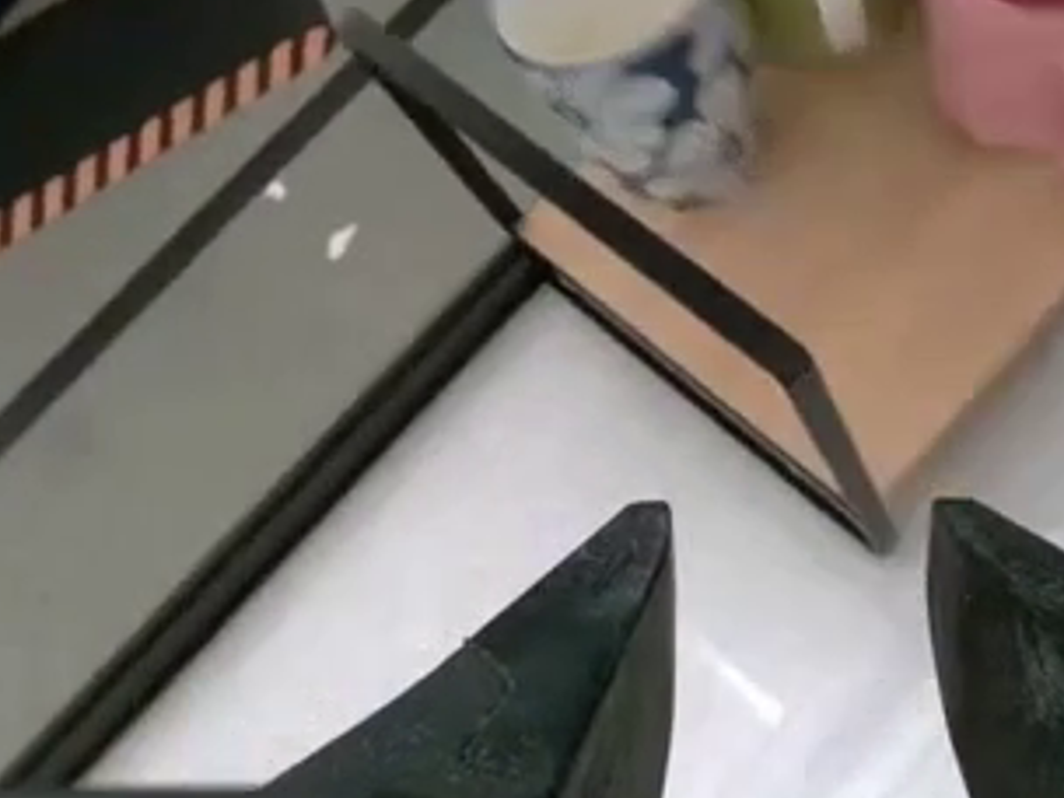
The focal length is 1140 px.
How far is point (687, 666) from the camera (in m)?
0.435
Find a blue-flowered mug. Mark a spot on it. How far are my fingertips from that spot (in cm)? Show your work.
Where the fingertips would meet: at (807, 565), depth ≈ 11.0 cm
Blue-flowered mug: at (610, 1), depth ≈ 37.9 cm
Ahead = object depth - fingertip depth = 37.9 - 11.0 = 26.9 cm
Right of the fingertips ≈ -4.1 cm
Down from the fingertips ≈ -14.2 cm
Distance = sqrt(ahead^2 + right^2 + down^2) = sqrt(26.9^2 + (-4.1)^2 + (-14.2)^2) = 30.7 cm
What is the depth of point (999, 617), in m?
0.086
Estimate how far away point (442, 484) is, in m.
0.495
